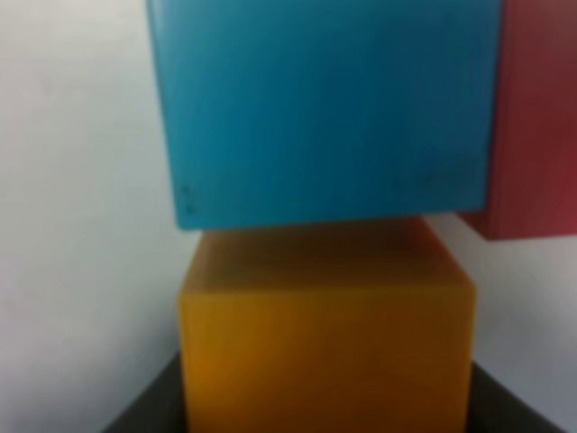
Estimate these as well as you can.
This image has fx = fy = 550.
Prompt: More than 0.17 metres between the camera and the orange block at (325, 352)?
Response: No.

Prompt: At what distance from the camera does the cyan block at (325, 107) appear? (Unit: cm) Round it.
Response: The camera is separated from the cyan block at (325, 107) by 7 centimetres.

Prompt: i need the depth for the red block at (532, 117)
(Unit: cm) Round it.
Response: The range from the camera to the red block at (532, 117) is 7 centimetres.

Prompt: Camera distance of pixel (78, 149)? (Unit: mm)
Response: The z-distance from the camera to pixel (78, 149) is 108 millimetres.

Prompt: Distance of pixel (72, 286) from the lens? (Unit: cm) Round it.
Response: Pixel (72, 286) sits 12 centimetres from the camera.

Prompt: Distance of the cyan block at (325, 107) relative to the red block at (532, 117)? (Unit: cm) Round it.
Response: The distance separating the red block at (532, 117) and the cyan block at (325, 107) is roughly 3 centimetres.

